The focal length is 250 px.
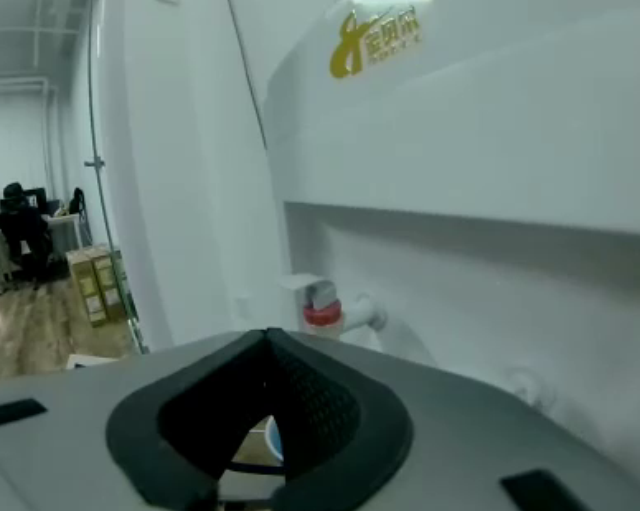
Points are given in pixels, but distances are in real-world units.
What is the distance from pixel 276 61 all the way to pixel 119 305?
1586 mm

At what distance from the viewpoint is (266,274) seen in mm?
625

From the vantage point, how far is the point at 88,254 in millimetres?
1156

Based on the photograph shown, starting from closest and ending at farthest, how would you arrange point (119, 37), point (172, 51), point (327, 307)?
point (327, 307)
point (119, 37)
point (172, 51)

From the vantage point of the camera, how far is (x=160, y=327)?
0.580m

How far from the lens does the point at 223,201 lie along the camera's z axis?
0.618 metres

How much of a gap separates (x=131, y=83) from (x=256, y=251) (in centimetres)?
53.4

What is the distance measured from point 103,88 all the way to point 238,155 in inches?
14.75

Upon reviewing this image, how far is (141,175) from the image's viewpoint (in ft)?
1.537

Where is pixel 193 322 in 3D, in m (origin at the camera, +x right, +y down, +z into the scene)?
(-0.350, 0.203, 0.656)

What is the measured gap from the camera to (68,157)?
225.1 centimetres

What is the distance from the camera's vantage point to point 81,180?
2.241m

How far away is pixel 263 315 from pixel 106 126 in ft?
2.061

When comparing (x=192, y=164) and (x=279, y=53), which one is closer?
(x=279, y=53)

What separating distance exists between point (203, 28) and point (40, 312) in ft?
7.923

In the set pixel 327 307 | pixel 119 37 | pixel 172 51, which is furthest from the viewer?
pixel 172 51

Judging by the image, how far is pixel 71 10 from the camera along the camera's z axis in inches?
39.11

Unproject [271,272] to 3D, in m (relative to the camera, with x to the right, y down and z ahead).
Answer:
(-0.118, 0.045, 0.613)

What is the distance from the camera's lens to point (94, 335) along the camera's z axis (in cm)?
114.1

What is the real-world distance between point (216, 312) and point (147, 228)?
13.05 inches

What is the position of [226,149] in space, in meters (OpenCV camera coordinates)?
(-0.229, -0.265, 0.554)

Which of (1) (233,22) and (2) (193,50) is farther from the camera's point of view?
(2) (193,50)
